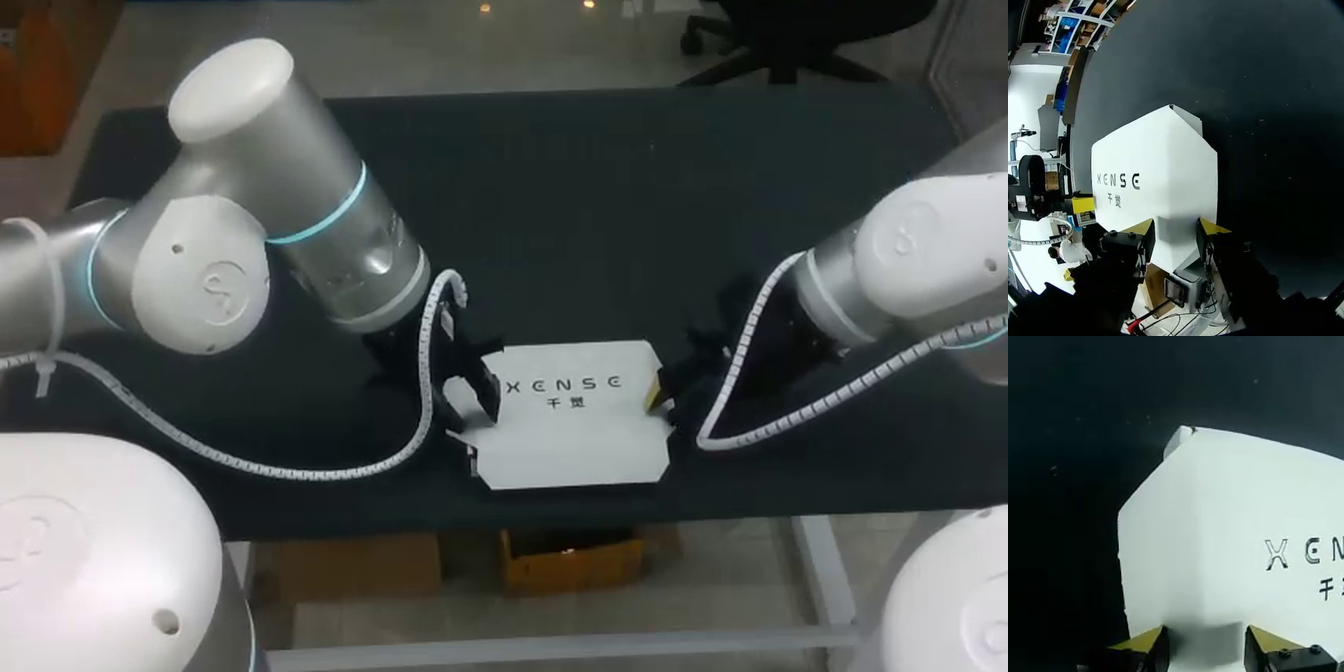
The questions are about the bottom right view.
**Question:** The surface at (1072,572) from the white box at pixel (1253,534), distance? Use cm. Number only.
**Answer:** 9.8

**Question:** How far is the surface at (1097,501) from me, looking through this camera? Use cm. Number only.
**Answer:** 13.3

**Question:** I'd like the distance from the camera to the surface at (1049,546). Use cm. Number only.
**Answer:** 12.3

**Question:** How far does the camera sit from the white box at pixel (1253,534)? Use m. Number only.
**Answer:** 0.112

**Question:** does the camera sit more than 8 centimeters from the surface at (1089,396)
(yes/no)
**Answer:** Yes

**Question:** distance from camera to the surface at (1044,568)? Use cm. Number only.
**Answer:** 12.1

